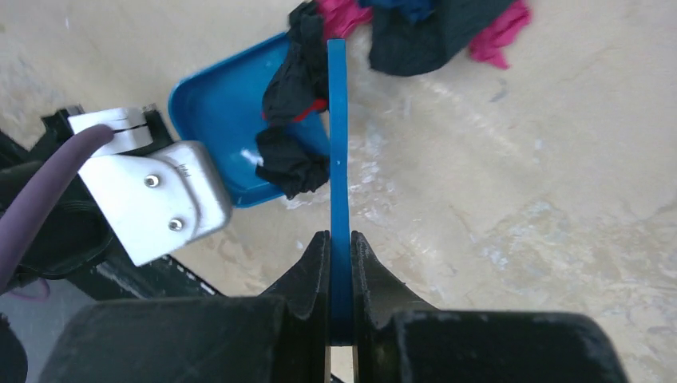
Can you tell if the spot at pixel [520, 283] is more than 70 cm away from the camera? no
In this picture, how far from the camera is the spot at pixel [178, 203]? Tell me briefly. Roughly 14.1 cm.
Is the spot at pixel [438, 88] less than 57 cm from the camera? yes
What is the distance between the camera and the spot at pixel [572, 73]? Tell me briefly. About 26.9 cm.
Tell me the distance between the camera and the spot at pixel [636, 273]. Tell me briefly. Around 31.1 cm.
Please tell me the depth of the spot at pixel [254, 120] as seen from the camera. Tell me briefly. It's about 30.5 cm away.
